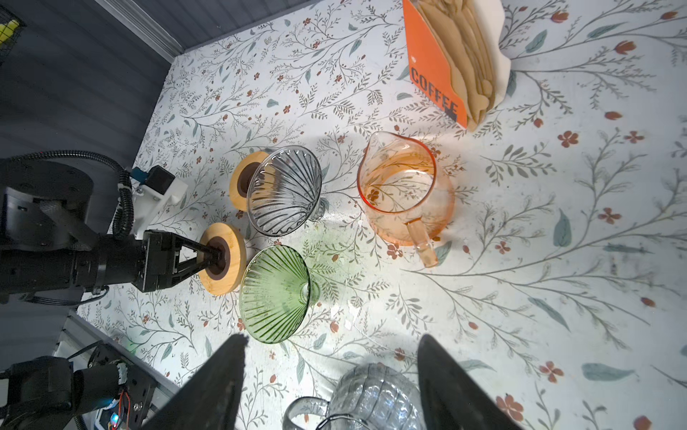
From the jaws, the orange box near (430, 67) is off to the right as seen in the photo.
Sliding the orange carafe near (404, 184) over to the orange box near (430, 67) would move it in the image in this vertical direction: up.
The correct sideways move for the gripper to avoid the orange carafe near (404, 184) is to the left.
